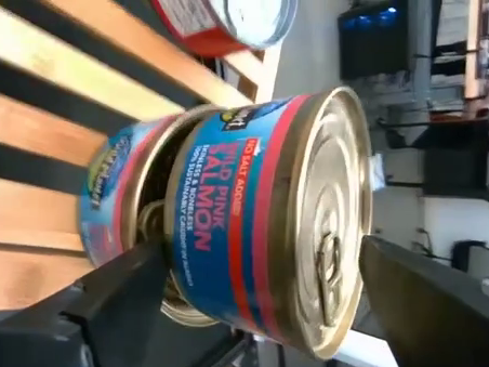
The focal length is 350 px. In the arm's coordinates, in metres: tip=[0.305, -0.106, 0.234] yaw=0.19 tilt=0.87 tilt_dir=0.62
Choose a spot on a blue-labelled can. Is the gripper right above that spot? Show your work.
Blue-labelled can: pixel (123, 189)
Where the gripper would land: (260, 254)
Gap right in the picture ≈ -0.024 m
Gap up in the picture ≈ 0.020 m
Picture right, in the arm's axes = (cos(yaw), sin(yaw)) = (cos(0.19), sin(0.19)) = (0.982, 0.189)
Picture up, in the arm's axes = (-sin(yaw), cos(yaw)) = (-0.189, 0.982)
Move = gap right * picture right + gap up * picture up = -0.024 * (0.982, 0.189) + 0.020 * (-0.189, 0.982) = (-0.027, 0.015) m
Goal = tip + move = (0.305, -0.106) + (-0.027, 0.015) = (0.278, -0.091) m
Length of the move = sqrt((-0.027)^2 + 0.015^2) = 0.031 m
Lined up (within 0.02 m)? 0.031 >= 0.02, so no
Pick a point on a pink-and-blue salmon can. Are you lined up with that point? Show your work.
Pink-and-blue salmon can: pixel (267, 212)
Where the gripper would land: (260, 254)
Gap right in the picture ≈ -0.008 m
Gap up in the picture ≈ 0.014 m
Picture right, in the arm's axes = (cos(yaw), sin(yaw)) = (cos(0.19), sin(0.19)) = (0.982, 0.189)
Picture up, in the arm's axes = (-sin(yaw), cos(yaw)) = (-0.189, 0.982)
Move = gap right * picture right + gap up * picture up = -0.008 * (0.982, 0.189) + 0.014 * (-0.189, 0.982) = (-0.011, 0.012) m
Goal = tip + move = (0.305, -0.106) + (-0.011, 0.012) = (0.294, -0.094) m
Length of the move = sqrt((-0.011)^2 + 0.012^2) = 0.016 m
Lined up (within 0.02 m)? 0.016 < 0.02, so yes
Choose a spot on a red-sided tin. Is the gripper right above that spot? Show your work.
Red-sided tin: pixel (220, 27)
Where the gripper would land: (260, 254)
Gap right in the picture ≈ 0.024 m (measured parallel to the ground, though from here the point appears left of the landing spot)
Gap up in the picture ≈ 0.089 m
Picture right, in the arm's axes = (cos(yaw), sin(yaw)) = (cos(0.19), sin(0.19)) = (0.982, 0.189)
Picture up, in the arm's axes = (-sin(yaw), cos(yaw)) = (-0.189, 0.982)
Move = gap right * picture right + gap up * picture up = 0.024 * (0.982, 0.189) + 0.089 * (-0.189, 0.982) = (0.007, 0.092) m
Goal = tip + move = (0.305, -0.106) + (0.007, 0.092) = (0.312, -0.014) m
Length of the move = sqrt(0.007^2 + 0.092^2) = 0.092 m
Lined up (within 0.02 m)? 0.092 >= 0.02, so no
